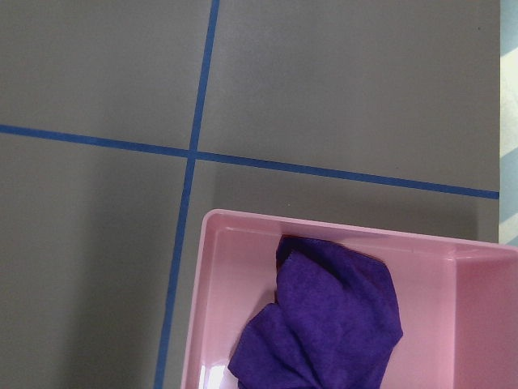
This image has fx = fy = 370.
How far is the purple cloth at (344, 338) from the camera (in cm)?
42.0
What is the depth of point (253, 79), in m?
0.486
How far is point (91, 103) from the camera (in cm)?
46.3
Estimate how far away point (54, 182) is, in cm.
44.5
